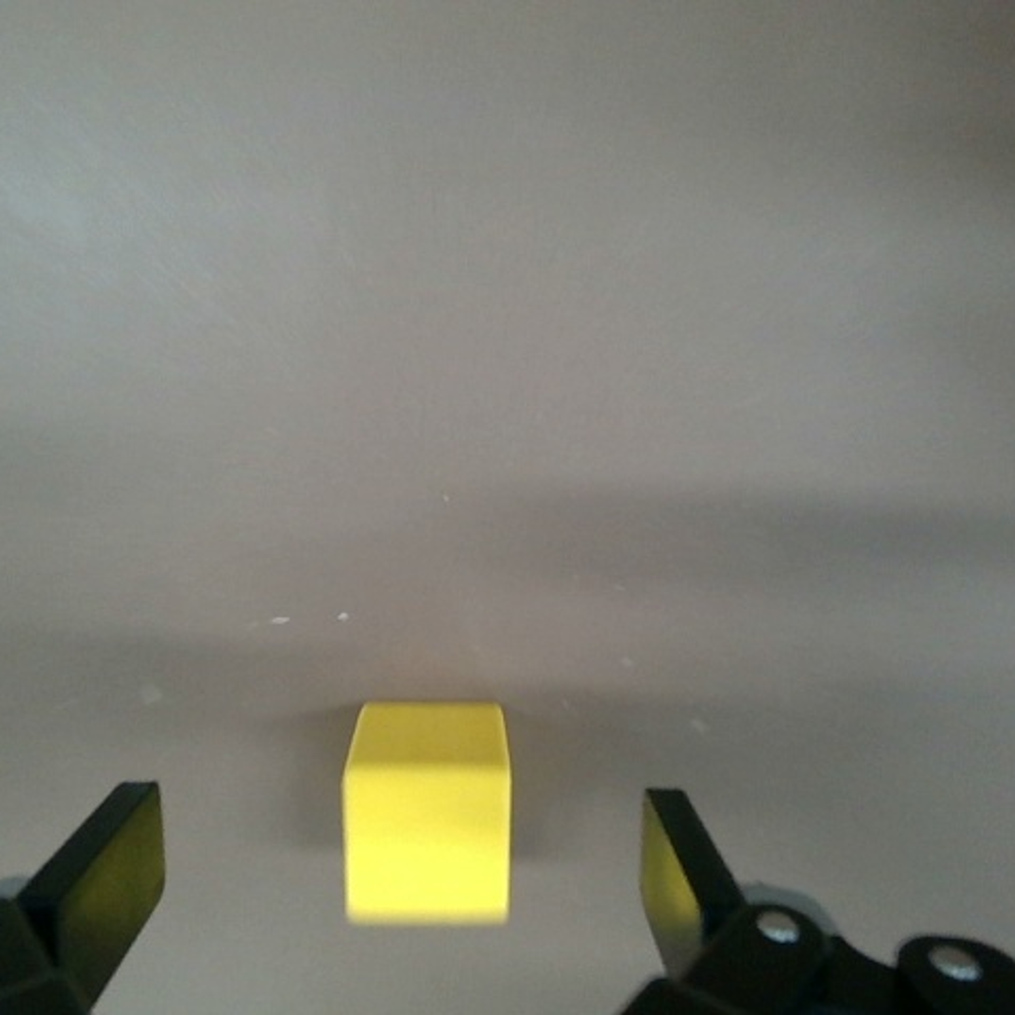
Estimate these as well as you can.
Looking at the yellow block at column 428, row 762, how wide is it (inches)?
1.9 in wide.
